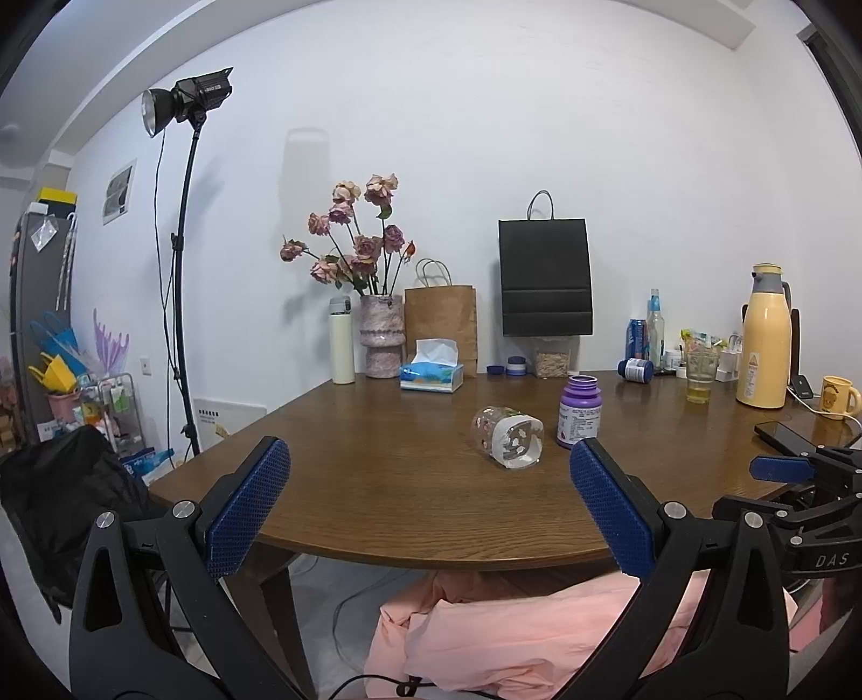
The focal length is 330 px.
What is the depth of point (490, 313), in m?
1.002
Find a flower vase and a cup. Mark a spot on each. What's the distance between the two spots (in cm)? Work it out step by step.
Flower vase: at (381, 314), depth: about 91.7 cm
Cup: at (701, 365), depth: about 54.1 cm
Difference in the image plane: about 73.7 cm
Depth difference = 91.7 - 54.1 = 37.6 cm
Total distance = sqrt(difference in the image plane^2 + depth difference^2) = sqrt(73.7^2 + 37.6^2) = 82.7 cm
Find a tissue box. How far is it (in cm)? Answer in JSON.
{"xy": [420, 375], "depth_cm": 78.7}
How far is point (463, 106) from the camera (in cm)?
93.3
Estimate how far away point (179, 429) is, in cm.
121.1
